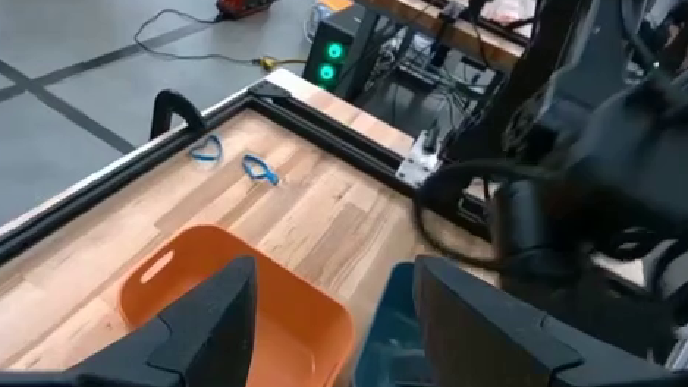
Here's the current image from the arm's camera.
From the look of it, the point at (298, 173) is 0.76 m from the camera.
The estimated depth of the point at (593, 96) from the camera is 0.35 m.
Checking the point at (162, 329) against the point at (115, 104), the farther from the camera turns out to be the point at (115, 104).
The distance from the camera to the point at (392, 74) comes out to 2.77 m.
The distance from the camera to the point at (285, 54) comes out to 3.22 m.
